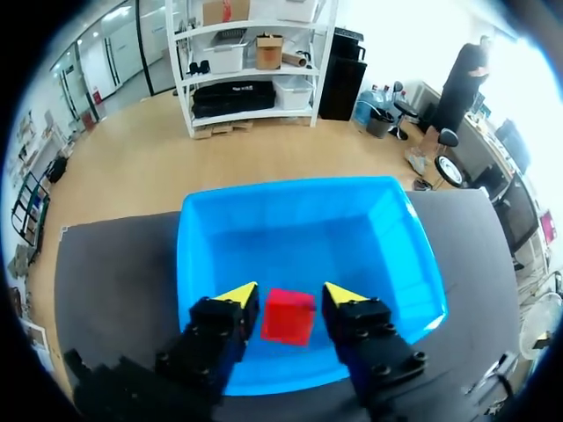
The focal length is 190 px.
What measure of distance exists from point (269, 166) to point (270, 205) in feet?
3.748

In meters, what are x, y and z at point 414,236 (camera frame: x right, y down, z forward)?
(0.129, 0.022, 0.159)

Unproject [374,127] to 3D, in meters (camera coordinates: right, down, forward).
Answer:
(0.827, -0.856, 1.538)

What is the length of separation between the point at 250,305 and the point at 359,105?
6.584 feet

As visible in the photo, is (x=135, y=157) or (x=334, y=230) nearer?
(x=334, y=230)

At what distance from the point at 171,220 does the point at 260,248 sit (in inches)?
5.27

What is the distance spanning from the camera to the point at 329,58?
1126mm

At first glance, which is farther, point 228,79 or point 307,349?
point 228,79

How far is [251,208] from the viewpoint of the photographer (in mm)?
174

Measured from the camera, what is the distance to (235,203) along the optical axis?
16.3 centimetres

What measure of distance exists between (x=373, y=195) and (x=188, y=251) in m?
0.197

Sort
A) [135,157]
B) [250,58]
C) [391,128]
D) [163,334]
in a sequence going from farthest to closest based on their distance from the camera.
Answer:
[391,128] > [135,157] > [250,58] > [163,334]

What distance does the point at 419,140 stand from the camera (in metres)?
1.814

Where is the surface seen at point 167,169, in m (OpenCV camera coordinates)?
(-0.956, -0.359, 1.188)

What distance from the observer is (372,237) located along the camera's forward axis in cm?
22.2

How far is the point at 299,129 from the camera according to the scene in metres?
1.521

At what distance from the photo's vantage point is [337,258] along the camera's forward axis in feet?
0.675

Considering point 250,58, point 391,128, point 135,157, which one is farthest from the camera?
point 391,128

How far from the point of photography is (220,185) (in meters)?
1.148

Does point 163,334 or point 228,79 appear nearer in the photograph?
point 163,334

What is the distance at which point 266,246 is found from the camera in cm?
20.3

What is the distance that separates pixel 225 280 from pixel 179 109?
233.6cm

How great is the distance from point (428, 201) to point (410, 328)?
240 millimetres
